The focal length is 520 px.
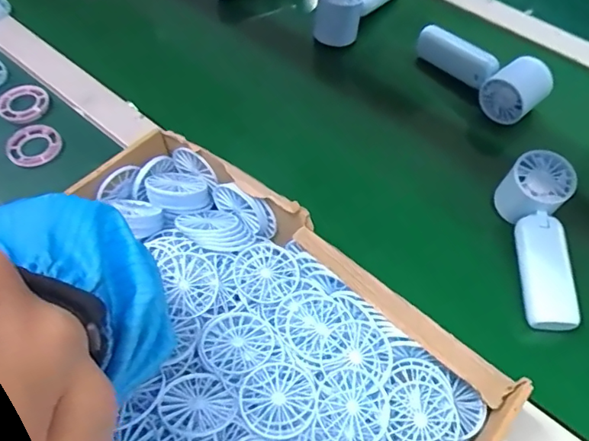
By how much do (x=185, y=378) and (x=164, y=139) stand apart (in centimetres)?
19.4

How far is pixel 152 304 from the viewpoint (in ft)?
0.88

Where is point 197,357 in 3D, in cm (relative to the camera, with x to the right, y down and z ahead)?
(-6.8, 9.7, 37.0)

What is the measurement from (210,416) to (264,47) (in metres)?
0.58

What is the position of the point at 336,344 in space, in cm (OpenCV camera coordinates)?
(3.0, 8.8, 36.7)

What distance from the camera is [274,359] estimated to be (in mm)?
363

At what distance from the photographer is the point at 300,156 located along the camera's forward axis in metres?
0.99

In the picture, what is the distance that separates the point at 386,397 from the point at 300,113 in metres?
0.62

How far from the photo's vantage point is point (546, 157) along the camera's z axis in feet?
1.51

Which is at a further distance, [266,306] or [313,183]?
[313,183]

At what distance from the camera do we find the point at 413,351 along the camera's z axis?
0.37m

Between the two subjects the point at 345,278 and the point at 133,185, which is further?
the point at 133,185

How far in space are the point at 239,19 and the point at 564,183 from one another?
473 millimetres

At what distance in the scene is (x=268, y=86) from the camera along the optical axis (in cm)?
86.7

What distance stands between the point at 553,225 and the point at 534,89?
0.17 meters

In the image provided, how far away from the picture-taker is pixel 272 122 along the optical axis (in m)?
0.93

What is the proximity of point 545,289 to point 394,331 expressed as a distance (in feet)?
0.49

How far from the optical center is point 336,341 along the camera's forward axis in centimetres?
36.8

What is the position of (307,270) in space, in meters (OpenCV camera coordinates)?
(0.010, 0.039, 0.405)

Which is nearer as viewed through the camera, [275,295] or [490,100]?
[275,295]

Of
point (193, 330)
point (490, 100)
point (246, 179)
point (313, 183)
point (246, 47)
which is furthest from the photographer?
point (313, 183)

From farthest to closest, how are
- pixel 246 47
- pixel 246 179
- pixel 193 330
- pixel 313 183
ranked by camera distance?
pixel 313 183
pixel 246 47
pixel 246 179
pixel 193 330

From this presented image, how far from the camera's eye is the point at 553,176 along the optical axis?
45.8cm
